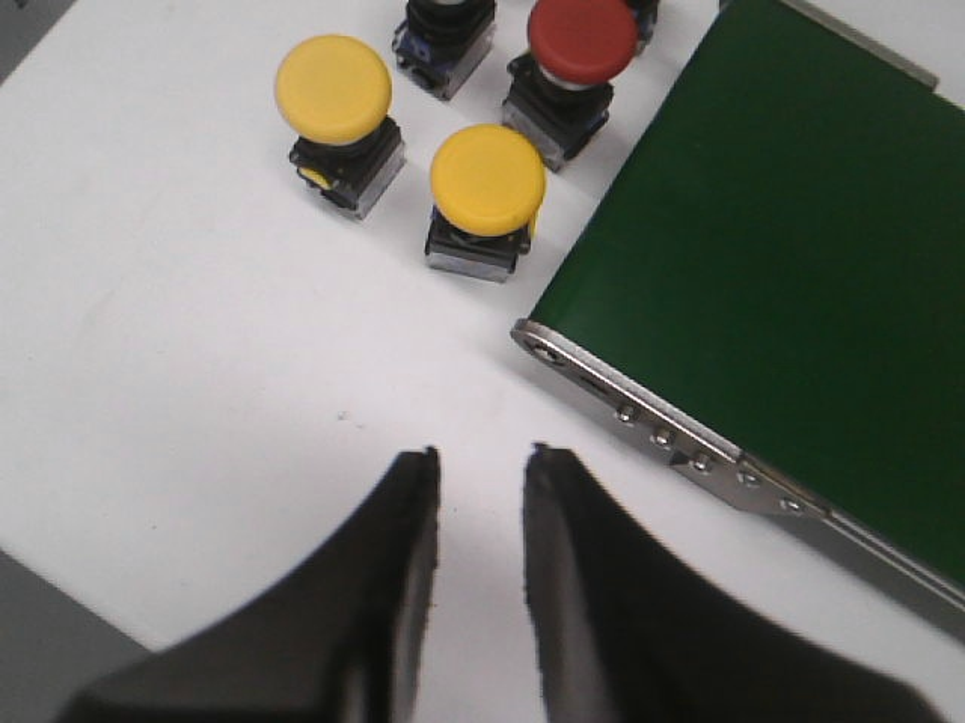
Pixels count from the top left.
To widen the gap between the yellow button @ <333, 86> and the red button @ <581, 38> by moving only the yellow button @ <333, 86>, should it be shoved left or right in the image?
left
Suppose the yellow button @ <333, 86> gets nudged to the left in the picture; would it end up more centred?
no
